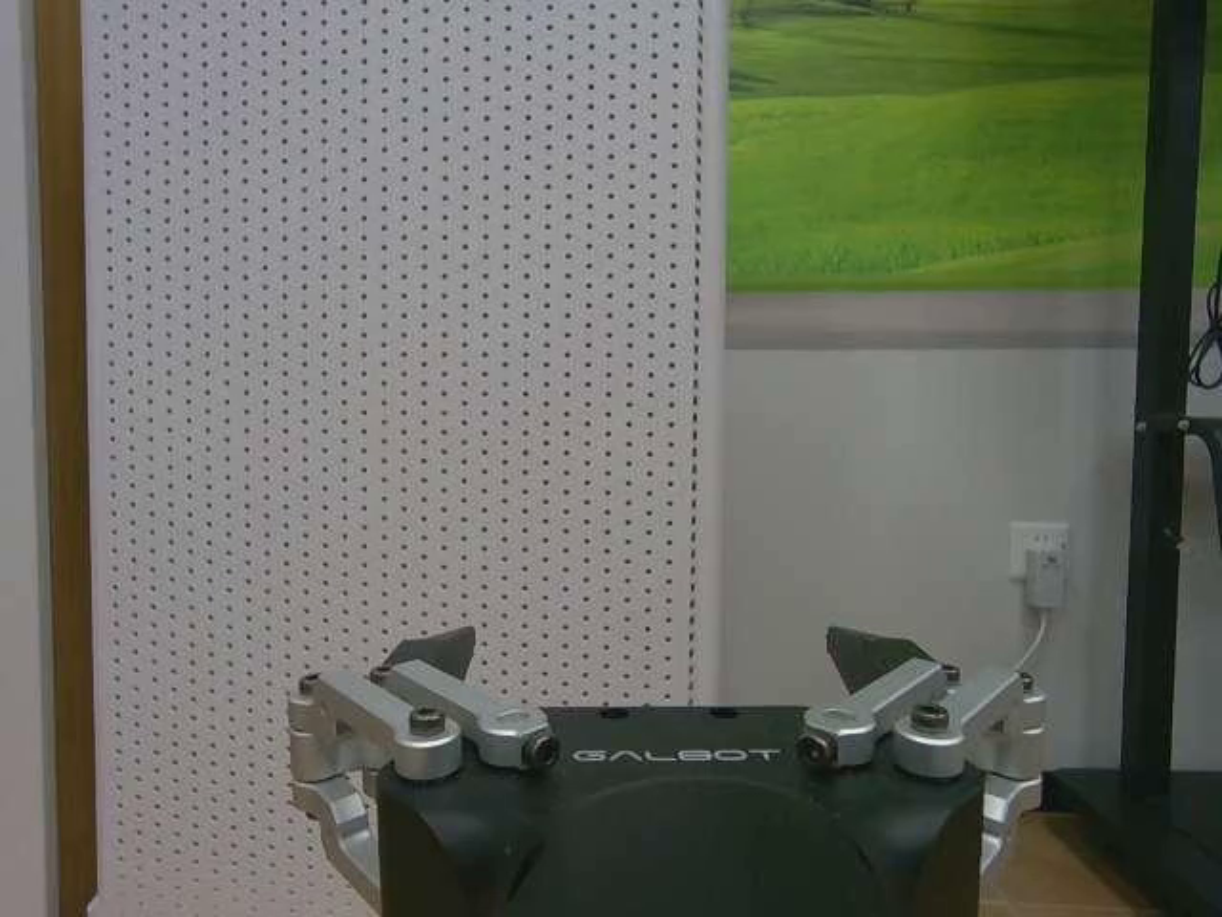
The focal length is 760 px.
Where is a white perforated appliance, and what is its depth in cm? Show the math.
Location: (384, 383)
Edge pixels: (92, 458), (705, 458)
Span in pixels = 705 - 92 = 613 px
True span ≈ 52.5 cm
Distance from the camera = focal length * true span / span in pixels = 760 * 52.5 / 613 = 65.1 cm
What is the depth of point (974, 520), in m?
1.12
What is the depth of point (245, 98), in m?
0.62
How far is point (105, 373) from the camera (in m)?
0.64
